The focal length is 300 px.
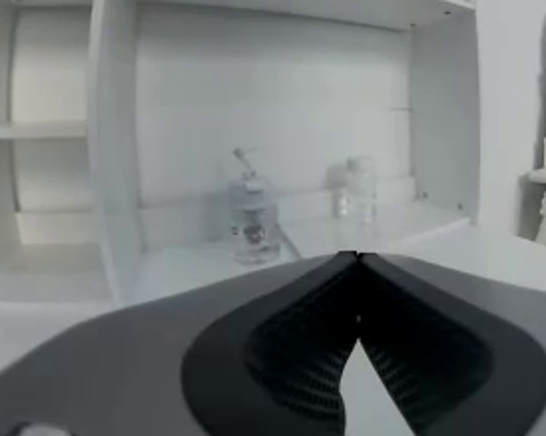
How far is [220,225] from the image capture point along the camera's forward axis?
26.62 inches

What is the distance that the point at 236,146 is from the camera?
0.648m

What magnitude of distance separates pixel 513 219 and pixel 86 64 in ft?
4.634

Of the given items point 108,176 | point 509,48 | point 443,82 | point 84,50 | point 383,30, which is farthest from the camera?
point 509,48

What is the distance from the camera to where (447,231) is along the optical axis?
59.5 cm

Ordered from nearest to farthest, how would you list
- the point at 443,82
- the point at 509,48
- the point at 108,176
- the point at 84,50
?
the point at 108,176 → the point at 84,50 → the point at 443,82 → the point at 509,48

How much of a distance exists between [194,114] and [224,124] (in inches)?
2.56

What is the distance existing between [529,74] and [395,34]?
27.63 inches

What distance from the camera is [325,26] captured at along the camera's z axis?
1.966 ft

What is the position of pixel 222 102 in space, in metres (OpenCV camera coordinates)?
(-0.114, -0.234, 0.612)

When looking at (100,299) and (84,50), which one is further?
(84,50)

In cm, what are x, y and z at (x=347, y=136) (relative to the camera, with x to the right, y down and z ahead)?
(17.8, -19.4, 70.0)

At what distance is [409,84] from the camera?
693mm

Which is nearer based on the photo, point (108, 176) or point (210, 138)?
point (108, 176)

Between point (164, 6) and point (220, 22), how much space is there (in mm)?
121

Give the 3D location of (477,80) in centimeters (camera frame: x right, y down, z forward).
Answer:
(42.1, -26.9, 48.2)

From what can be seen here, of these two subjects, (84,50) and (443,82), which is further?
(443,82)

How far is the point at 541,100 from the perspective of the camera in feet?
2.826

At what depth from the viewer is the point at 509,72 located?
76.5 cm

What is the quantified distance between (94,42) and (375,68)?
2.014 ft

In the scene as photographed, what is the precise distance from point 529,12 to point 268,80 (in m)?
1.140

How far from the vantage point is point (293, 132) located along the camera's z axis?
2.189 ft

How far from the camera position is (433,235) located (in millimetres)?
589
